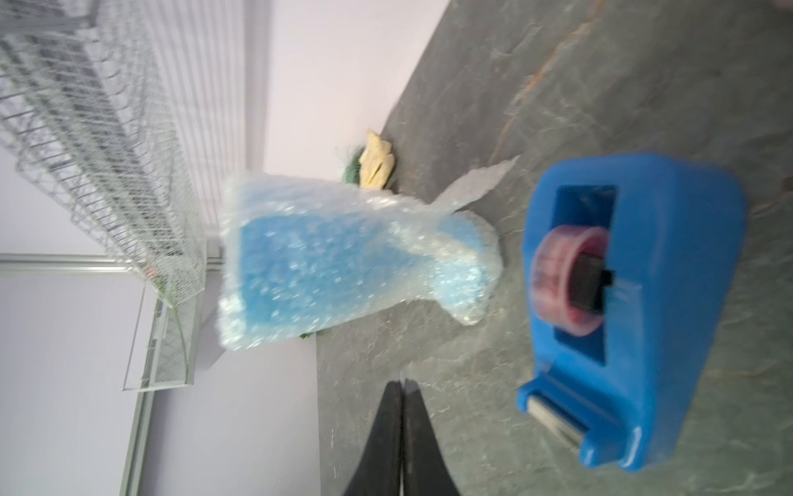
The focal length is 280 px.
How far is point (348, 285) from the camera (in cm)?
15.6
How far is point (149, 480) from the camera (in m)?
0.614
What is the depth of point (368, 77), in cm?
37.4
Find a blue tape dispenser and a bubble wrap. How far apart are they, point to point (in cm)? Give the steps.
Blue tape dispenser: pixel (637, 222), depth: about 9.0 cm
Bubble wrap: pixel (334, 250), depth: about 14.5 cm
Offset across the image: about 11.1 cm
Depth offset = 14.5 - 9.0 = 5.5 cm
Distance = sqrt(offset across the image^2 + depth offset^2) = sqrt(11.1^2 + 5.5^2) = 12.4 cm
